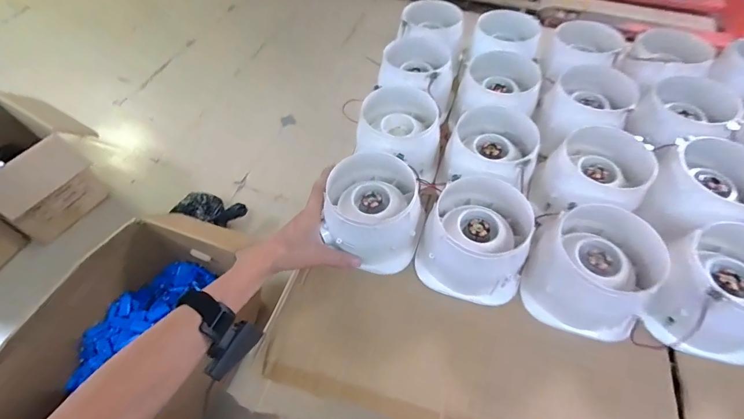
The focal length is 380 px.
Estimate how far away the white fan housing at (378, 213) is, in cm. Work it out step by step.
Opposite edges: (371, 152), (371, 273)
Physical size ≈ 16.1 cm
Apparent size = 273 − 152 = 121 px
Distance from the camera = focal length × physical size ÷ apparent size = 380 × 16.1 ÷ 121 = 50.6 cm
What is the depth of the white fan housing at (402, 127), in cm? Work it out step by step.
Opposite edges: (421, 90), (421, 179)
Physical size ≈ 13.8 cm
Apparent size = 179 − 90 = 89 px
Distance from the camera = focal length × physical size ÷ apparent size = 380 × 13.8 ÷ 89 = 58.9 cm
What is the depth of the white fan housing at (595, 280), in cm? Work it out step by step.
Opposite edges: (623, 209), (571, 332)
Physical size ≈ 16.1 cm
Apparent size = √((623 − 571)² + (332 − 209)²) = 134 px
Distance from the camera = focal length × physical size ÷ apparent size = 380 × 16.1 ÷ 134 = 45.7 cm
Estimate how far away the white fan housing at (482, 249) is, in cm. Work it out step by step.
Opposite edges: (493, 177), (458, 298)
Physical size ≈ 16.3 cm
Apparent size = √((493 − 458)² + (298 − 177)²) = 126 px
Distance from the camera = focal length × physical size ÷ apparent size = 380 × 16.3 ÷ 126 = 49.2 cm
